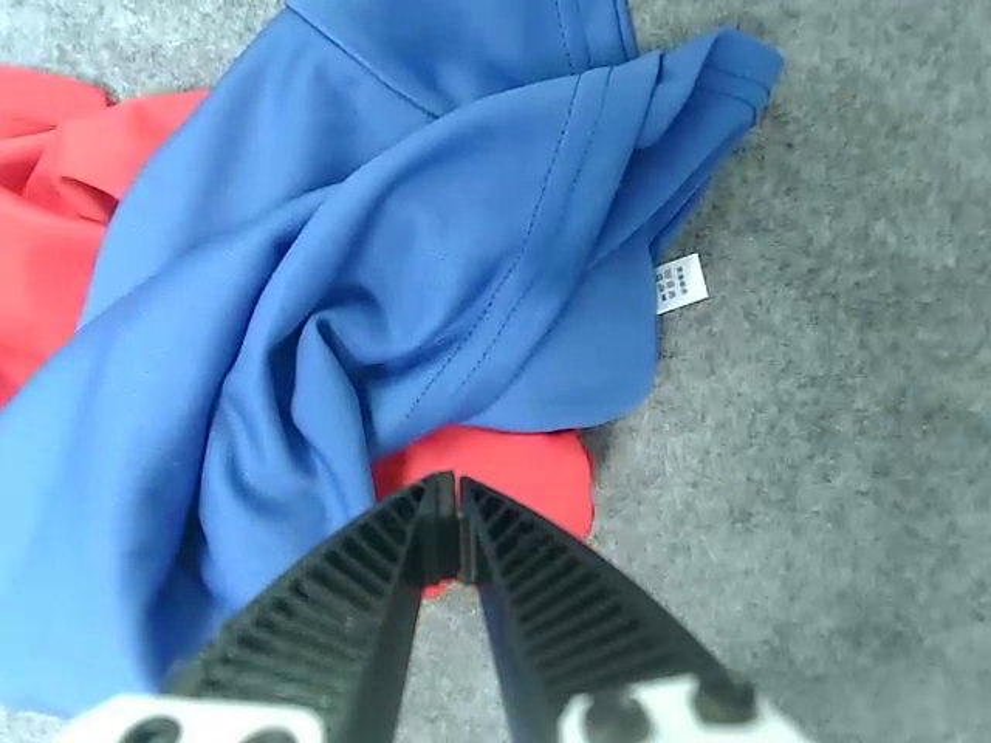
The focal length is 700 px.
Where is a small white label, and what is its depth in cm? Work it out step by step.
Position in the image: (680, 282)
Edge pixels: (656, 291), (703, 275)
Size in pixels = √((703 − 656)² + (291 − 275)²) = 50 px
Actual size ≈ 1.4 cm
Distance = focal length × actual size ÷ size in pixels = 700 × 1.4 ÷ 50 = 19.6 cm
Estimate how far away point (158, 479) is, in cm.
16.7
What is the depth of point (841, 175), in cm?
21.6
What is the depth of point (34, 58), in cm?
21.2
